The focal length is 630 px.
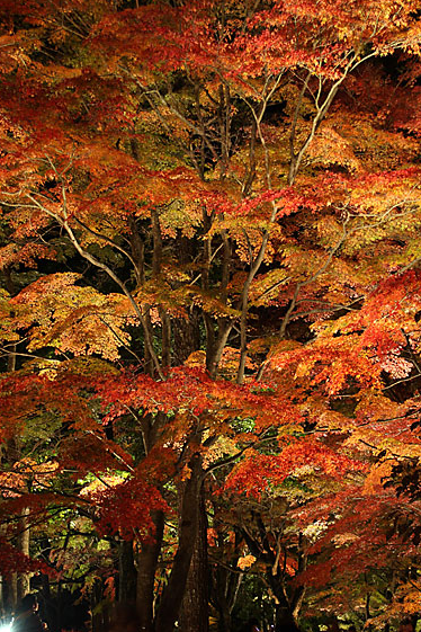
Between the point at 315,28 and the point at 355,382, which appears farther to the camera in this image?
the point at 355,382

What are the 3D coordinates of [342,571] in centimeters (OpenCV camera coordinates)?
(285, 551, 1338)

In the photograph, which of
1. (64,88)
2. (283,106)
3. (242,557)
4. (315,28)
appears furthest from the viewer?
(242,557)

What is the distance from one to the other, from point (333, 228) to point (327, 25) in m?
3.20

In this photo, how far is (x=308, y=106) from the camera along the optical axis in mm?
12165

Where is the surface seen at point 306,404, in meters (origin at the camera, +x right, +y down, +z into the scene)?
(1.60, 1.48, 10.49)

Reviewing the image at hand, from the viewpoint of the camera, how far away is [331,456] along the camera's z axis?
31.3 ft

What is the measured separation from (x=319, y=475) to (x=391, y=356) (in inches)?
181

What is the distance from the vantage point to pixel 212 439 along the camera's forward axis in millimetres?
10607

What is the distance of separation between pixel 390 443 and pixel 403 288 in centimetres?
235

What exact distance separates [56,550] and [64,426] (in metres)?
6.44

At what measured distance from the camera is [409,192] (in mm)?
9283

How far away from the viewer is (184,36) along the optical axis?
31.3 feet

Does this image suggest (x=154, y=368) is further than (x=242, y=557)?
No

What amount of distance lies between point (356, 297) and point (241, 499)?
7.12 meters

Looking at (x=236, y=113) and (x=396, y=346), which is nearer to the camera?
(x=396, y=346)

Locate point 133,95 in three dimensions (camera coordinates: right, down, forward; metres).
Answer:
(-1.40, -3.99, 11.81)

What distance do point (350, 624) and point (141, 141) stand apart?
19.7 metres

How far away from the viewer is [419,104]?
42.2 ft

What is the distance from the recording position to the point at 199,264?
12.5 m

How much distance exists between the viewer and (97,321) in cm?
1217

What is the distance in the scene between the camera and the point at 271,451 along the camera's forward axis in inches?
705

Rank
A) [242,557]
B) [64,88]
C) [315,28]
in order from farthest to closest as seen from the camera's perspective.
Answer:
[242,557]
[64,88]
[315,28]
